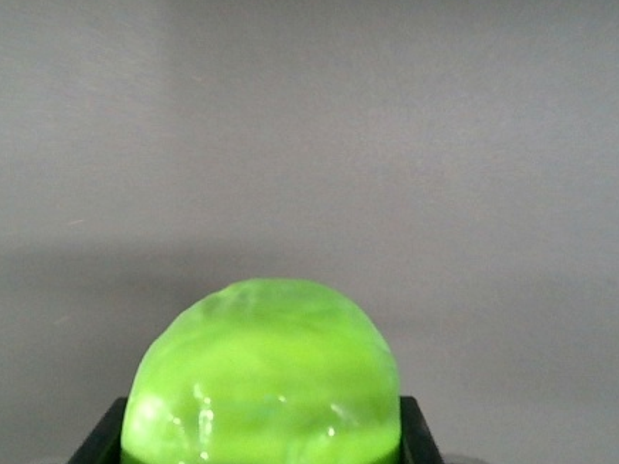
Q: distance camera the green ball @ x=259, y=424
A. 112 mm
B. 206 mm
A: A. 112 mm
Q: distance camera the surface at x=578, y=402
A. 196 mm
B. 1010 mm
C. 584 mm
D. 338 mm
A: D. 338 mm
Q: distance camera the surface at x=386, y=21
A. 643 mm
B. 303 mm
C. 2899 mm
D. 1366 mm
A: B. 303 mm
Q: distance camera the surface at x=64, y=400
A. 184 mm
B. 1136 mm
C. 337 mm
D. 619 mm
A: C. 337 mm
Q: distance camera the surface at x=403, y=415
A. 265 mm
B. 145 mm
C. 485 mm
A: B. 145 mm
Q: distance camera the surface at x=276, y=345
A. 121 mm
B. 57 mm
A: A. 121 mm
